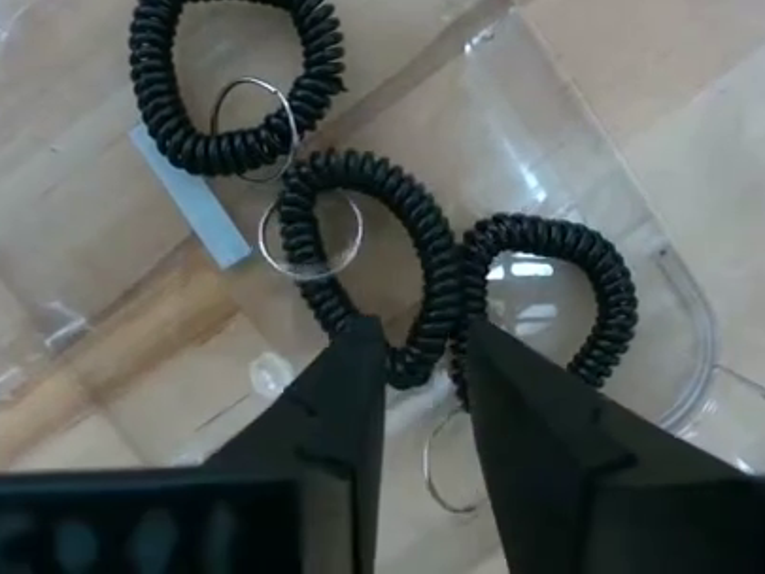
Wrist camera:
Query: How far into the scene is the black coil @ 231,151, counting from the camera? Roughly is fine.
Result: ~14 cm
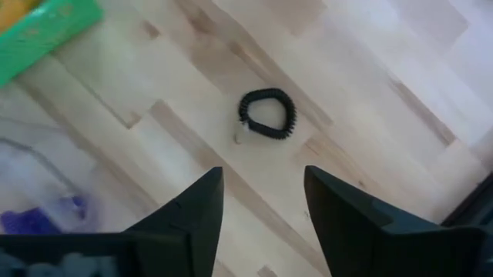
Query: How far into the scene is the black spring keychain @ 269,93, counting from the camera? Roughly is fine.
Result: ~24 cm
